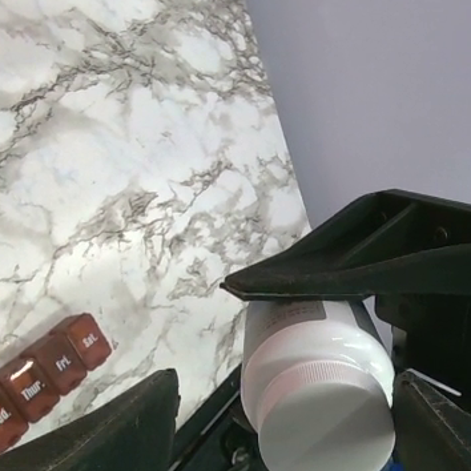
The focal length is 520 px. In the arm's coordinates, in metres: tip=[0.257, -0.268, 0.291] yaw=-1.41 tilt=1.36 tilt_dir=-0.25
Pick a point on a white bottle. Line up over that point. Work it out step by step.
White bottle: at (318, 367)
Where the gripper would land: (283, 379)
Error right in the image ≈ 0.001 m
Error up in the image ≈ 0.003 m
Image right, in the arm's axes = (cos(yaw), sin(yaw)) = (cos(-1.41), sin(-1.41)) = (0.160, -0.987)
Image up, in the arm's axes = (-sin(yaw), cos(yaw)) = (0.987, 0.160)
Move = error right × image right + error up × image up = 0.001 × (0.160, -0.987) + 0.003 × (0.987, 0.160) = (0.003, -0.001) m
New position = tip + move = (0.257, -0.268) + (0.003, -0.001) = (0.260, -0.269) m
Length of the move = √(0.003² + (-0.001)²) = 0.003 m
Lined up before moving (within 0.02 m)? 0.003 < 0.02, so yes
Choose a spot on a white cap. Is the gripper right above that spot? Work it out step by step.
White cap: at (323, 423)
Where the gripper would land: (283, 379)
Error right in the image ≈ 0.004 m
Error up in the image ≈ -0.013 m
Image right, in the arm's axes = (cos(yaw), sin(yaw)) = (cos(-1.41), sin(-1.41)) = (0.160, -0.987)
Image up, in the arm's axes = (-sin(yaw), cos(yaw)) = (0.987, 0.160)
Move = error right × image right + error up × image up = 0.004 × (0.160, -0.987) + (-0.013) × (0.987, 0.160) = (-0.012, -0.006) m
New position = tip + move = (0.257, -0.268) + (-0.012, -0.006) = (0.245, -0.274) m
Length of the move = √((-0.012)² + (-0.006)²) = 0.013 m
Lined up (within 0.02 m)? 0.013 < 0.02, so yes
